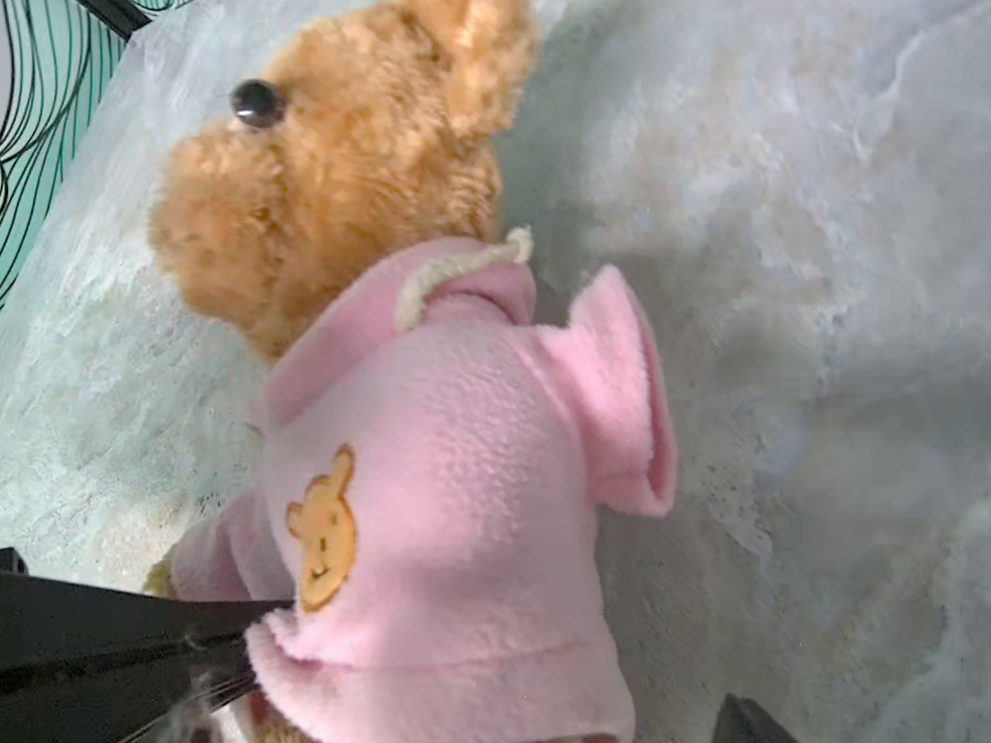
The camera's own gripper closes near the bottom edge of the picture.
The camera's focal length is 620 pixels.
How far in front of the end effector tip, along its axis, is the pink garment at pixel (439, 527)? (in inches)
1.4 inches
